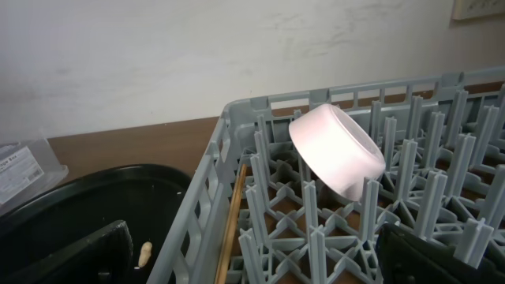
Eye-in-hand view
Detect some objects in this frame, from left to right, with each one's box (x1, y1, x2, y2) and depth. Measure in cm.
clear plastic container: [0, 139, 68, 215]; 44.8 cm
black round tray: [0, 165, 191, 283]; 39.9 cm
gray plastic dish rack: [148, 66, 505, 284]; 38.3 cm
wooden chopstick: [215, 164, 247, 284]; 29.9 cm
white bowl: [289, 104, 385, 201]; 25.8 cm

